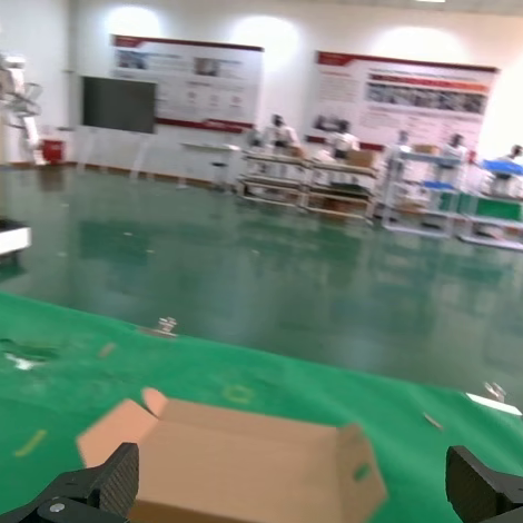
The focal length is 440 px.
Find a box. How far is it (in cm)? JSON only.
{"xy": [221, 472], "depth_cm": 46.9}
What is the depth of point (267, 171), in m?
5.862
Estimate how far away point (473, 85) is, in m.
5.334
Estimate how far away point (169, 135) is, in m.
6.171
